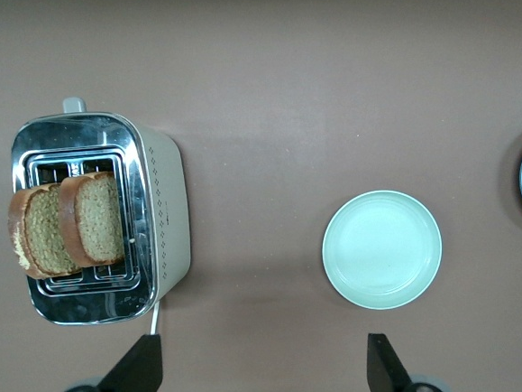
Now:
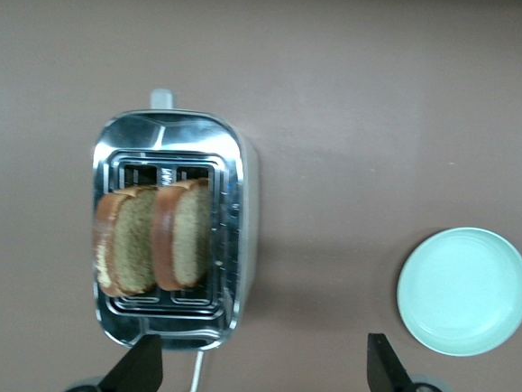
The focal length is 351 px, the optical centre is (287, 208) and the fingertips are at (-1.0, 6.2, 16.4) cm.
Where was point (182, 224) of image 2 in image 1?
[90, 208]
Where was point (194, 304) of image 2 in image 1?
[115, 279]
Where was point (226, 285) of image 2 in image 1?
[141, 259]
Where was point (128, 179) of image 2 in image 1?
[47, 178]
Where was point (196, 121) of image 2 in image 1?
[94, 120]
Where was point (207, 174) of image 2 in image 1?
[112, 165]
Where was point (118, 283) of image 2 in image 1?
[38, 264]
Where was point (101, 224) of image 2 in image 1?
[14, 214]
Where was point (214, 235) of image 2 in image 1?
[124, 216]
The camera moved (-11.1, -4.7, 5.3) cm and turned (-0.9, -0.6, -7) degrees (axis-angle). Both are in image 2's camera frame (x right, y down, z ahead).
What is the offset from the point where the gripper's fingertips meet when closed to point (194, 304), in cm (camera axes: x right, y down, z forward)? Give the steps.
Same point in image 1: (115, 279)
Lens distortion: small
With the camera's turn undone = (115, 279) rotated by (0.9, 0.6, 7) degrees = (113, 252)
Parallax in x = 113 - 194 = -81 px
Pixels from centre = 113 - 287 = -174 px
Depth = (focal length * move right - pixels from centre * move ahead) / parallax = (351 * (-11.1) - (-174) * 5.3) / (-81) = (-3896.1 - (-922.2)) / (-81) = -2973.9 / (-81) = 36.7 cm
Right of the camera ~ -9.9 cm
Down from the camera ~ 10.1 cm
From the fingertips = (right, down, depth) - fingertips = (-9.9, 10.1, 36.7) - (-1.0, 6.2, 16.4) = (-8.9, 3.9, 20.3) cm
Between the fingers? no
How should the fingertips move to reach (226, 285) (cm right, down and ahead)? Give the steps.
Same point in image 1: (141, 259)
Lens distortion: small
With the camera's turn undone = (141, 259) rotated by (0.9, 0.6, 7) degrees = (141, 235)
Parallax in x = 141 - 226 = -85 px
Pixels from centre = 141 - 287 = -146 px
Depth = (focal length * move right - pixels from centre * move ahead) / parallax = (351 * (-11.1) - (-146) * 5.3) / (-85) = (-3896.1 - (-773.8)) / (-85) = -3122.3 / (-85) = 36.7 cm
Right of the camera = (x - centre x) * depth / focal length = (226 - 287) * 36.7 / 351 = -6.4 cm
Down from the camera = (y - centre y) * depth / focal length = (285 - 208) * 36.7 / 351 = 8.1 cm
From the fingertips = (right, down, depth) - fingertips = (-6.4, 8.1, 36.7) - (-1.0, 6.2, 16.4) = (-5.4, 1.9, 20.3) cm
Between the fingers? no
